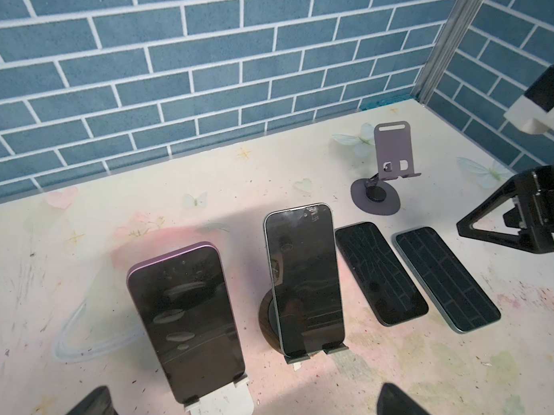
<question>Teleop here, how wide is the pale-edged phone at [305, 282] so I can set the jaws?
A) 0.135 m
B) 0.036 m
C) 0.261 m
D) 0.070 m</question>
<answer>D) 0.070 m</answer>
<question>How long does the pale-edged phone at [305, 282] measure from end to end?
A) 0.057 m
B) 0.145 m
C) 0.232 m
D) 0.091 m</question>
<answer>B) 0.145 m</answer>
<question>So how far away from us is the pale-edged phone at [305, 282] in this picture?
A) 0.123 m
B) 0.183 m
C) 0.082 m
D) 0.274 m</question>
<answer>D) 0.274 m</answer>
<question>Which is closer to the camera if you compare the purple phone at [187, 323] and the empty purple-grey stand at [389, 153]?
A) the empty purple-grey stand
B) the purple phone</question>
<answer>B) the purple phone</answer>
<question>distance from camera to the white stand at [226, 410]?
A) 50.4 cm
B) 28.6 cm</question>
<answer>B) 28.6 cm</answer>
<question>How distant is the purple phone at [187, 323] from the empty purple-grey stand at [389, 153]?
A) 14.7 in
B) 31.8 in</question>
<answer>A) 14.7 in</answer>
